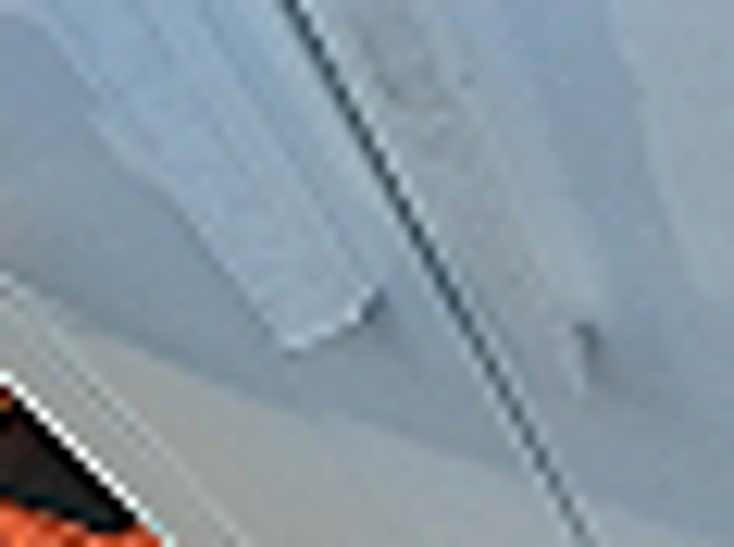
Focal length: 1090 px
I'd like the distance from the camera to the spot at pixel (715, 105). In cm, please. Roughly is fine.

23 cm

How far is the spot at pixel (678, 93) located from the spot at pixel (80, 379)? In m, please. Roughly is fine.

0.41 m

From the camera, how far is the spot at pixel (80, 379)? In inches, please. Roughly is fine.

23 in

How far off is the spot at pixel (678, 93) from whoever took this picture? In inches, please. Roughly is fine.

9 in

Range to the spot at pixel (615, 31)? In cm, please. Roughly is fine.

22 cm

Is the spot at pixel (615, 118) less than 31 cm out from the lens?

yes

